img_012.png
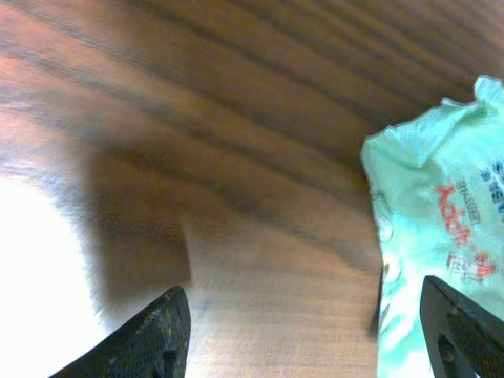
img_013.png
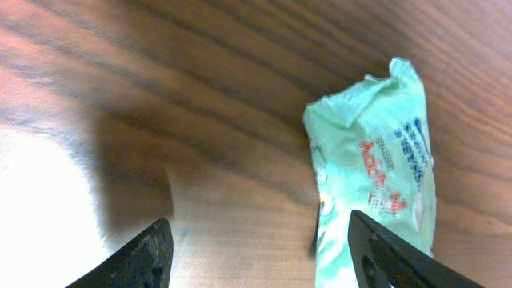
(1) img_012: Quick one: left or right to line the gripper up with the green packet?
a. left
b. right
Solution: b
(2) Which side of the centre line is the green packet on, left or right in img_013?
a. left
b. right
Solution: b
